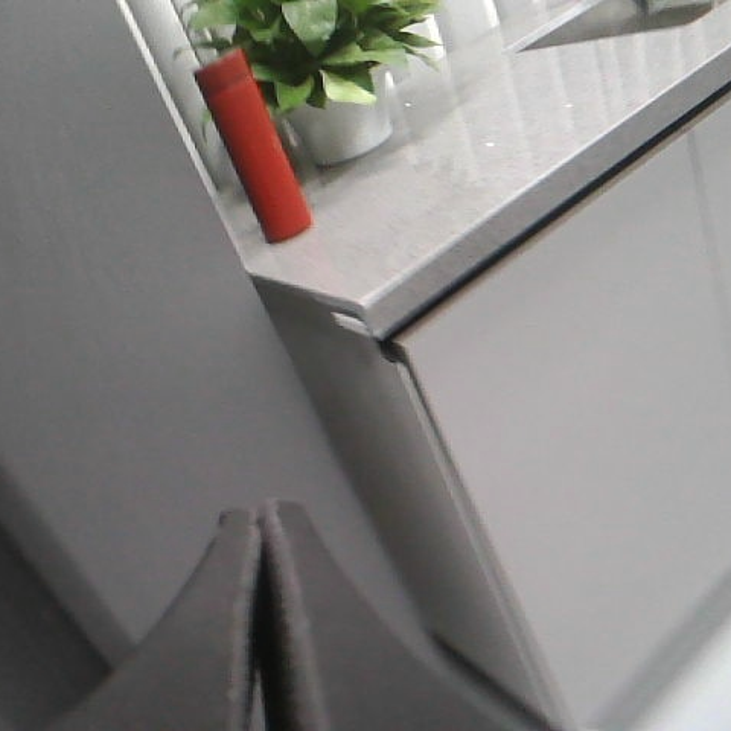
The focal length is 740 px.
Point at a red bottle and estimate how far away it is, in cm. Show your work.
Position in the image: (253, 145)
Edge pixels: (230, 158), (277, 137)
Size in the image = √((277 − 230)² + (158 − 137)²) = 51 px
Real size ≈ 6.4 cm
Distance from the camera = focal length × real size / size in the image = 740 × 6.4 / 51 = 92.9 cm
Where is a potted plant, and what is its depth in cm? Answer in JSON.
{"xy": [312, 37], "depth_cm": 110.9}
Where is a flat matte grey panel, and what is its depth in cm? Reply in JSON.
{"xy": [44, 276], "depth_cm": 54.0}
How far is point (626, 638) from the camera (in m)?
1.073
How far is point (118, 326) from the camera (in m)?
0.583
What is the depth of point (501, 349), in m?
0.832
